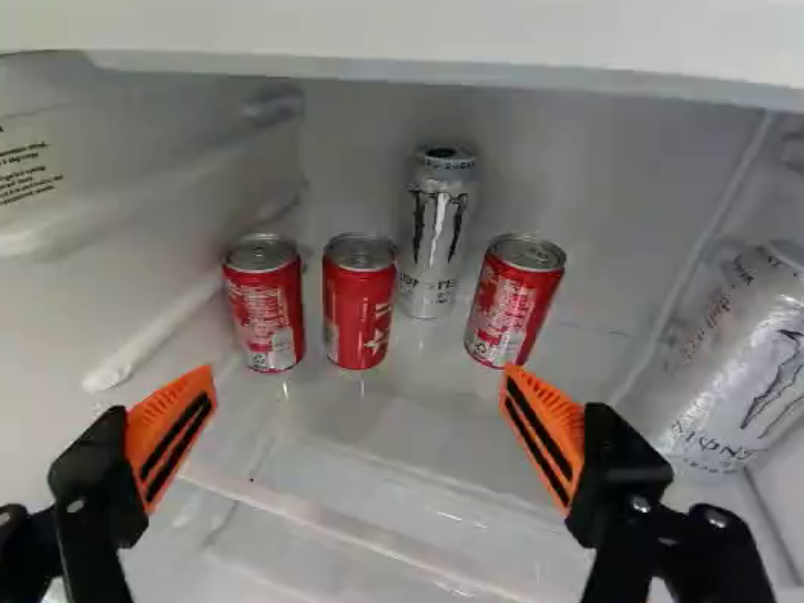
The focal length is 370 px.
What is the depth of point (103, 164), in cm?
17.9
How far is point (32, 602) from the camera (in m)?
0.10
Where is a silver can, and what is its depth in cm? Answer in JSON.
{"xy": [434, 233], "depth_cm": 30.8}
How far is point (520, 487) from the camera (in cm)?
39.9
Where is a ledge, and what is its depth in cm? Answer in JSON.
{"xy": [356, 25], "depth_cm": 8.2}
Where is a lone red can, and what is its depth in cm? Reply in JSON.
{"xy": [513, 306], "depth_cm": 27.4}
